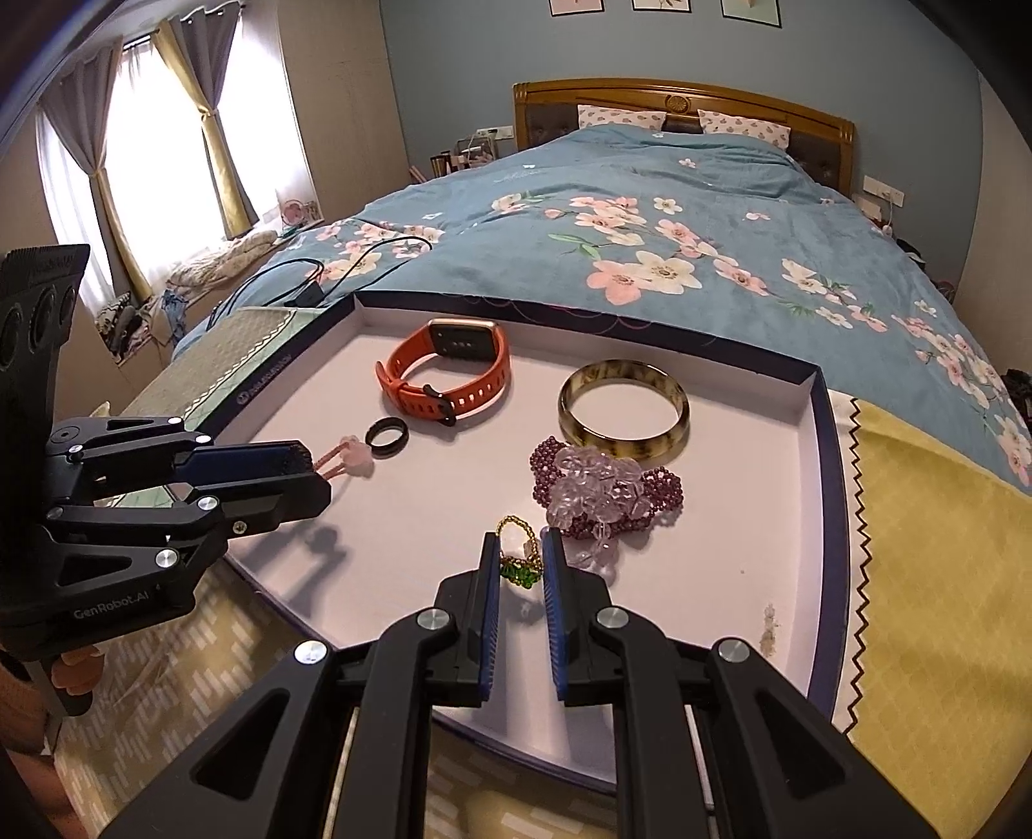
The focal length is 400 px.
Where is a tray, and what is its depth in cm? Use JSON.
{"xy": [754, 560], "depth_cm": 12.7}
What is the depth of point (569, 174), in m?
0.78
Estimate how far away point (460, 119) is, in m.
1.86
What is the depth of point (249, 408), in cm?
20.2
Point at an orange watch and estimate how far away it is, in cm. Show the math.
Location: (464, 339)
Endpoints: (397, 406), (501, 330)
Span in pixels = sqrt((501 - 397)^2 + (406 - 330)^2) = 129 px
Physical span ≈ 6.7 cm
Depth = focal length * physical span / span in pixels = 400 * 6.7 / 129 = 20.8 cm
